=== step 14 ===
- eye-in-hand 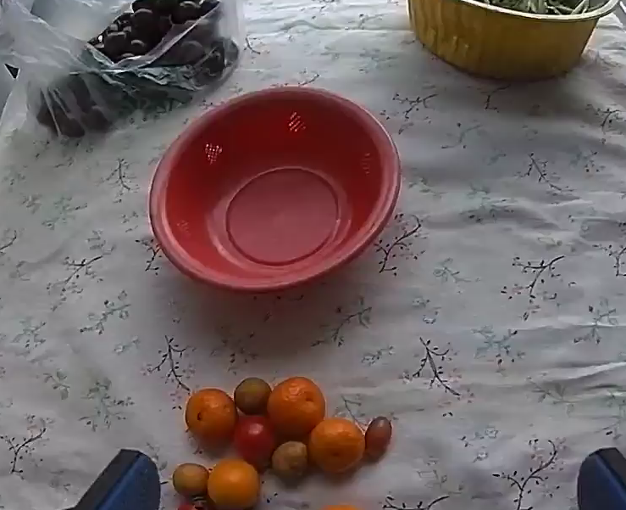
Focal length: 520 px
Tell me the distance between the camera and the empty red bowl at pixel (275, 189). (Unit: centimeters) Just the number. 45.5
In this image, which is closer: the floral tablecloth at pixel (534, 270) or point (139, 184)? floral tablecloth at pixel (534, 270)
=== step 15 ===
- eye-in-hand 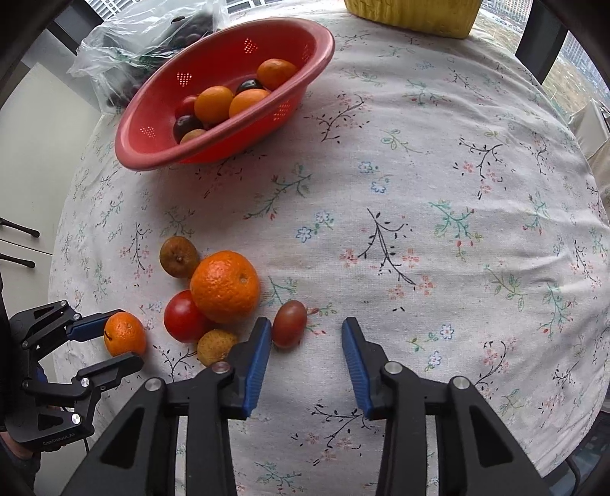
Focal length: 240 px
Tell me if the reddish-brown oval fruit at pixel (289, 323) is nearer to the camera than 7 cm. no
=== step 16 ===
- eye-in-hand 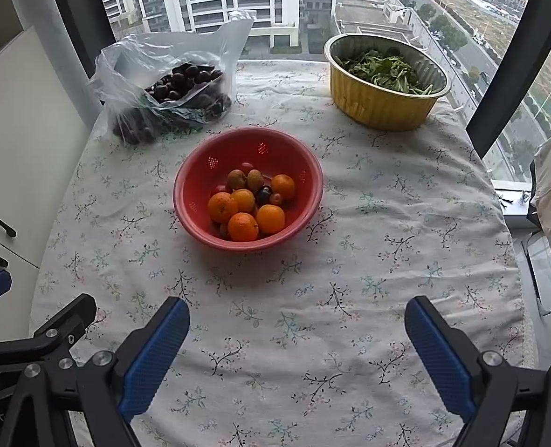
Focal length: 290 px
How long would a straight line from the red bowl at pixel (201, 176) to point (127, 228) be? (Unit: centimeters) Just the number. 14.4
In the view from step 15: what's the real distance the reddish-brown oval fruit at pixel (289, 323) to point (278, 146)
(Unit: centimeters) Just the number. 12.4
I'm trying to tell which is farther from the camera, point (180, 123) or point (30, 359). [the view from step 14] point (180, 123)
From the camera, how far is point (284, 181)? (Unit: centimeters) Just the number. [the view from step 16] 38.5
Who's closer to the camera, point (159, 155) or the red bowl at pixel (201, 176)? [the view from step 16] red bowl at pixel (201, 176)
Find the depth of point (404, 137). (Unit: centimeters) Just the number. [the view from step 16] 46.2
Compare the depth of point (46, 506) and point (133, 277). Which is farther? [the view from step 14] point (133, 277)
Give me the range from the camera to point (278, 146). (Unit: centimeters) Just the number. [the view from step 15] 15.6
